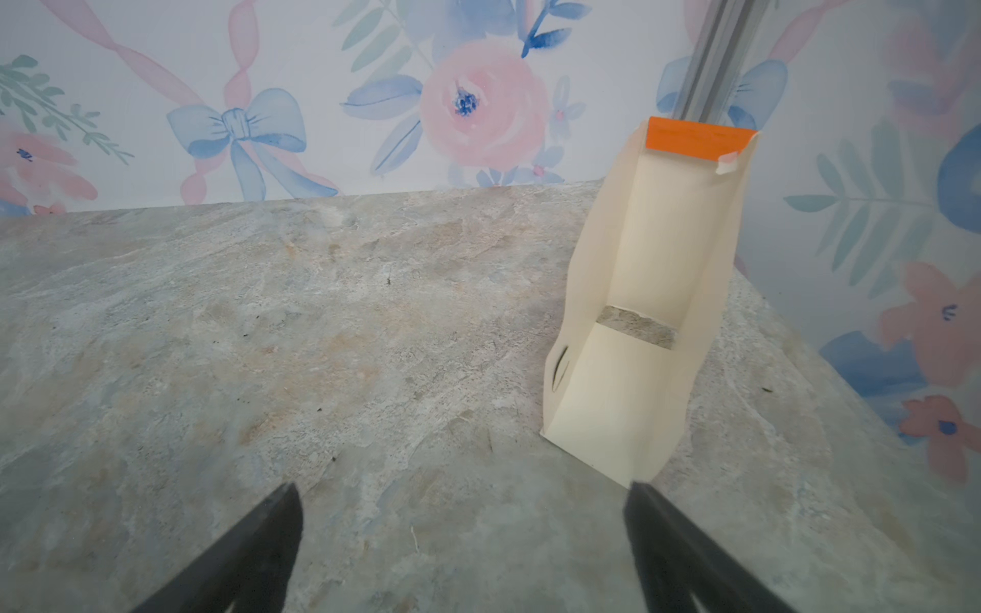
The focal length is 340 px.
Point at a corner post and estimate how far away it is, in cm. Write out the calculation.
Position in the image: (714, 57)
Opposite edges: (695, 49), (740, 67)
Apparent size = √((740 − 695)² + (67 − 49)²) = 48 px
Real size ≈ 4.7 cm
Depth = focal length × real size / apparent size = 340 × 4.7 / 48 = 33.3 cm
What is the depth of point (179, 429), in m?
0.215
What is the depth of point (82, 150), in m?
0.384
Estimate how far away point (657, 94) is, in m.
0.388
